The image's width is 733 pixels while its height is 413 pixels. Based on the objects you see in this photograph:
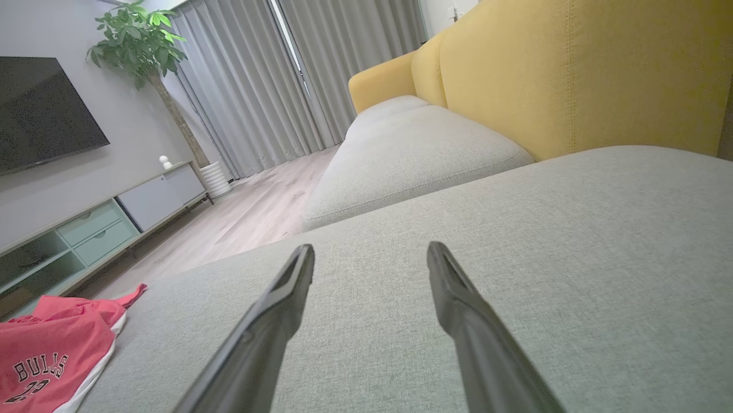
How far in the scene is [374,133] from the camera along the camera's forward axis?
115.7cm

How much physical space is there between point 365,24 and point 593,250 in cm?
366.3

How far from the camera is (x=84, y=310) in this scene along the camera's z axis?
426 mm

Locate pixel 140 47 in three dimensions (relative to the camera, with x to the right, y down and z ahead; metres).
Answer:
(-2.120, -1.704, 2.523)

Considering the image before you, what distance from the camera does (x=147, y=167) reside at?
2708 millimetres

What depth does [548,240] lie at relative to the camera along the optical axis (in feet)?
0.841

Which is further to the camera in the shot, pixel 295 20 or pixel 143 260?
pixel 295 20

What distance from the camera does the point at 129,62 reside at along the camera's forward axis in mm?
2552

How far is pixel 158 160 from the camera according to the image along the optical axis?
2.859 metres

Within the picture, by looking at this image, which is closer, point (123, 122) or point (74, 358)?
point (74, 358)

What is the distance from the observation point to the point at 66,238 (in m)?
1.644

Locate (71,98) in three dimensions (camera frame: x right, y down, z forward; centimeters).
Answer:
(-230.5, -102.7, 207.4)

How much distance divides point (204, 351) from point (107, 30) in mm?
3732

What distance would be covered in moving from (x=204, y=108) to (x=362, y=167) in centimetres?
372.0

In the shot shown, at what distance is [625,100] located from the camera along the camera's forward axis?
1.531 ft

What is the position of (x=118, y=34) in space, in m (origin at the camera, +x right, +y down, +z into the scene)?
(-2.240, -1.762, 2.401)

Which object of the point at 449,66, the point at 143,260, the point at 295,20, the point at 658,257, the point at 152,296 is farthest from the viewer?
the point at 295,20

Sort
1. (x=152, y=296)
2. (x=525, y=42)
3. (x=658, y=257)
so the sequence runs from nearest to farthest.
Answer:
(x=658, y=257) < (x=152, y=296) < (x=525, y=42)

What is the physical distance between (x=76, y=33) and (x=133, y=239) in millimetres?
1990

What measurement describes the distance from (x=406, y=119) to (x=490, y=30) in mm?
517

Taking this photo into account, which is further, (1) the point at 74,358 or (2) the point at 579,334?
(1) the point at 74,358

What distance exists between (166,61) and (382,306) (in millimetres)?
3506

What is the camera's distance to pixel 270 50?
10.618 feet
